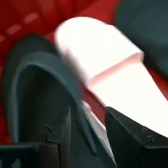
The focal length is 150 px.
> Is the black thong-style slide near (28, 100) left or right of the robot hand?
left
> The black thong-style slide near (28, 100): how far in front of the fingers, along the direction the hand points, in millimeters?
74
